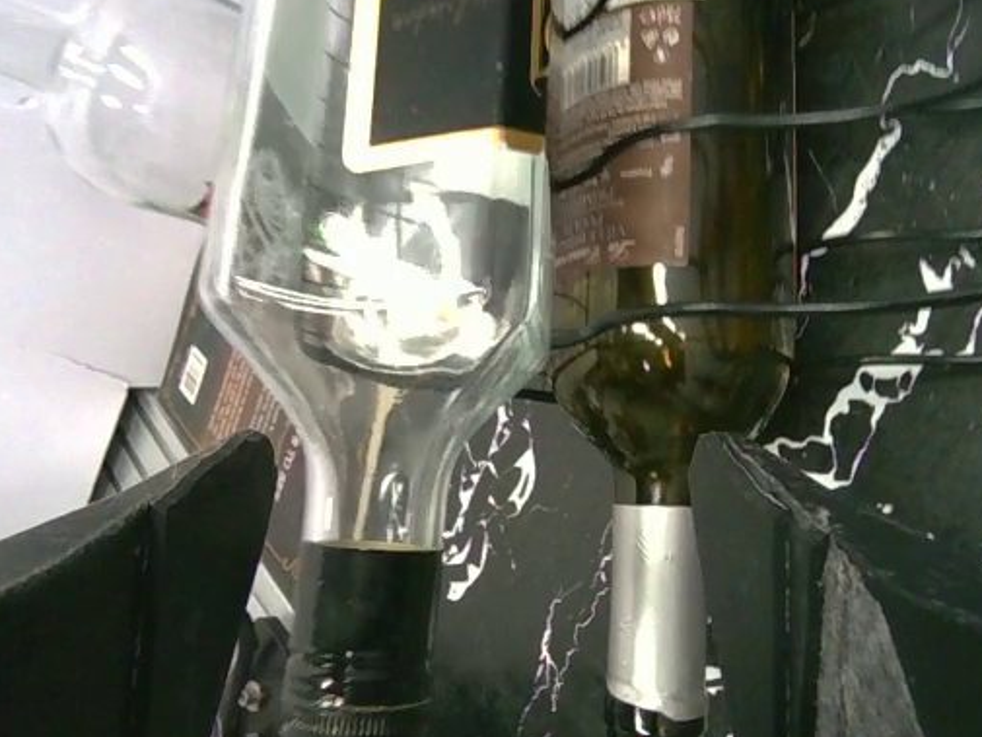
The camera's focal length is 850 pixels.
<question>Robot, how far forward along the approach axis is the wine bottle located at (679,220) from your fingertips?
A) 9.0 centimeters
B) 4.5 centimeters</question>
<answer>A)</answer>
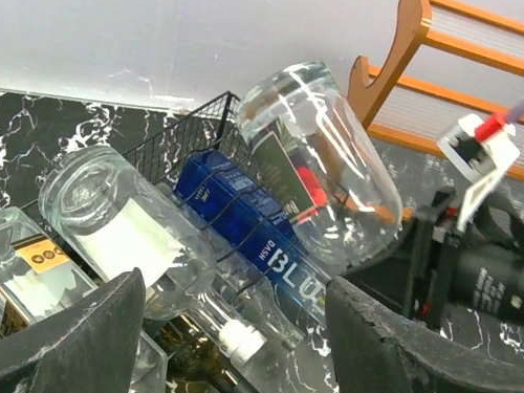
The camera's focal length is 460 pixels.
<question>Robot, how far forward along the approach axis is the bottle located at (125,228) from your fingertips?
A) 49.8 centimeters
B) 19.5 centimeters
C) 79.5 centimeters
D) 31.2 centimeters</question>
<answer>B)</answer>
